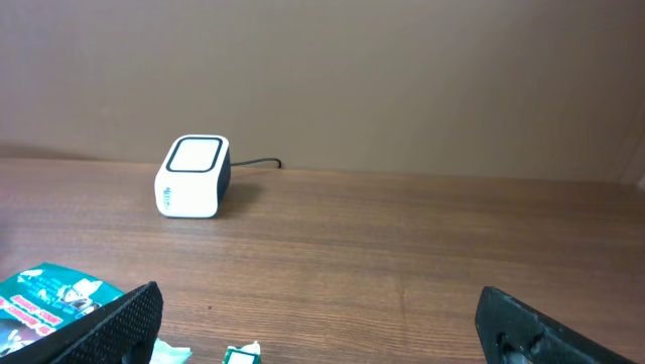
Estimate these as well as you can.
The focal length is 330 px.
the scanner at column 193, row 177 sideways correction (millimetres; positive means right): -179
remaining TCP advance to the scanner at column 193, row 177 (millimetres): 347
